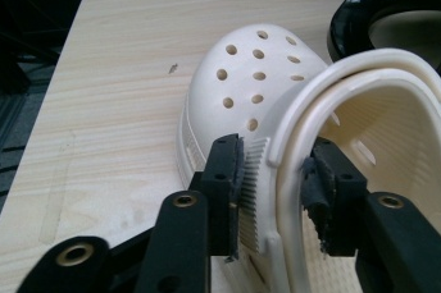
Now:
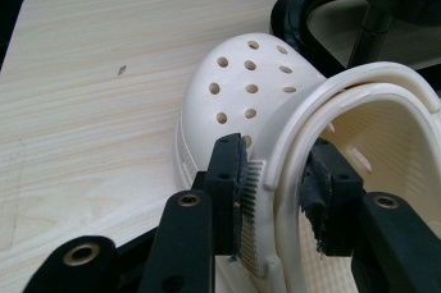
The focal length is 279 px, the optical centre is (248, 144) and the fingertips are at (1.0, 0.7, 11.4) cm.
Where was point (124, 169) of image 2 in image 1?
[169, 173]
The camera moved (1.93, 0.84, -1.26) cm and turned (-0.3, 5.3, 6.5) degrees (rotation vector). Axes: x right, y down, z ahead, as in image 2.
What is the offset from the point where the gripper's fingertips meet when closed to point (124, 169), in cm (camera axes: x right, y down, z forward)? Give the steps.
In image 1: (169, 173)
Lens distortion: small
Without the rotation = (169, 173) rotated by (0.3, -5.3, -6.5) degrees = (144, 183)
Parallax in x = 144 - 124 = 20 px
Pixels from centre = 144 - 248 = -104 px
Depth = (focal length × move right - pixels from centre × move ahead) / parallax = (279 × 1.93 - (-104) × (-1.26)) / 20 = (538.47 - 131.04) / 20 = 407.43 / 20 = 20.4 cm
Right of the camera = (x - centre x) × depth / focal length = (124 - 248) × 20.4 / 279 = -9.1 cm
Down from the camera = (y - centre y) × depth / focal length = (169 - 144) × 20.4 / 279 = 1.8 cm
From the fingertips = (right, down, depth) - fingertips = (-9.1, 1.8, 20.4) - (1.0, 0.7, 11.4) = (-10.1, 1.1, 9.0) cm
Between the fingers? no
